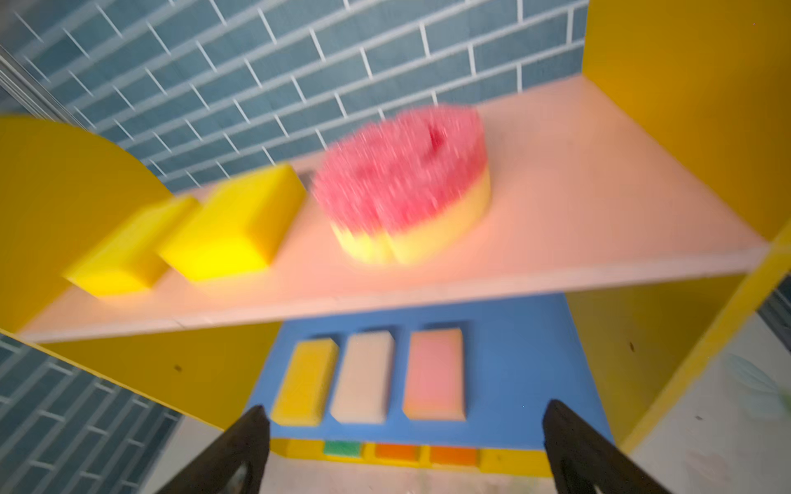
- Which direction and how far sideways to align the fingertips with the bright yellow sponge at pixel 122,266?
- 8.0 inches left
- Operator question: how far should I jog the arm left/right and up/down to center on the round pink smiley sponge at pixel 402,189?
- 0.1 inches right, 2.1 inches up
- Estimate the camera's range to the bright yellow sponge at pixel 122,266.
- 8.1 inches
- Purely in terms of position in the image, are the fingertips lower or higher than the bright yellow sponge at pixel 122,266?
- lower
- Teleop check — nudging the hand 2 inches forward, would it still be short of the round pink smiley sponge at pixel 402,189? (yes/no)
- yes
